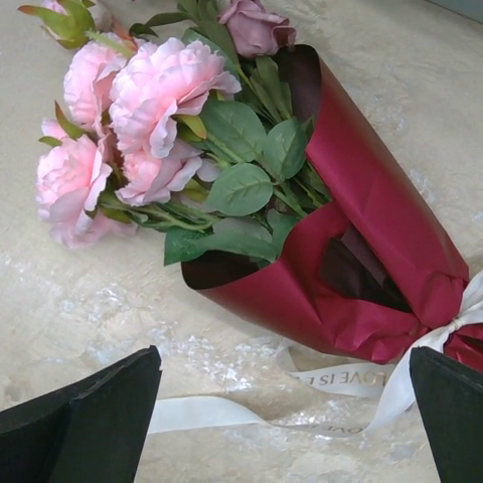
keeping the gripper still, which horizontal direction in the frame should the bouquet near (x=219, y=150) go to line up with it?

Right

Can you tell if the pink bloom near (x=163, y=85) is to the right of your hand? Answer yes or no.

No

